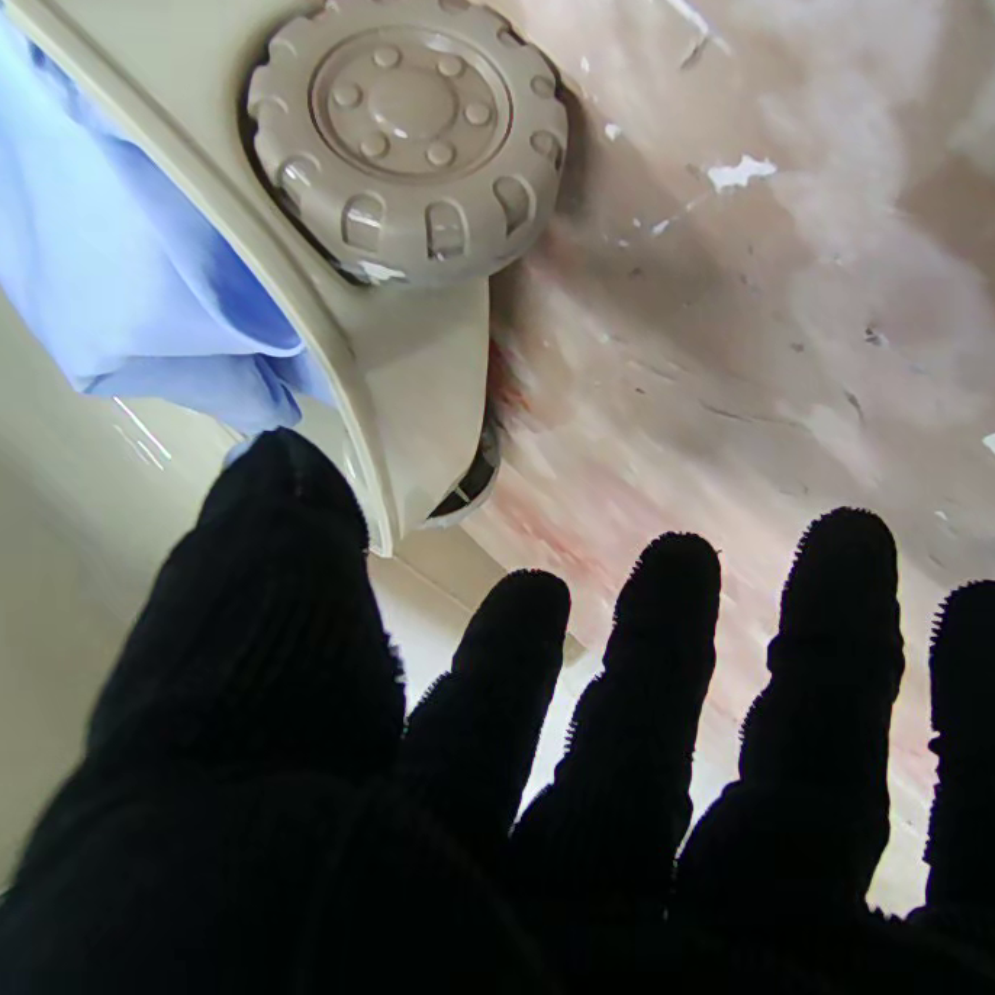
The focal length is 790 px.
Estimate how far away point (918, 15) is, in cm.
9.9
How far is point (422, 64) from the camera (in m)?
0.145
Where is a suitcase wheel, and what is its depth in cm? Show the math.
Location: (412, 109)
Edge pixels: (251, 148), (571, 125)
Size in pixels = √((571 − 251)² + (148 − 125)²) = 321 px
True size ≈ 5.7 cm
Depth = focal length × true size ÷ size in pixels = 790 × 5.7 ÷ 321 = 14.0 cm
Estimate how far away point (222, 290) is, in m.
0.149
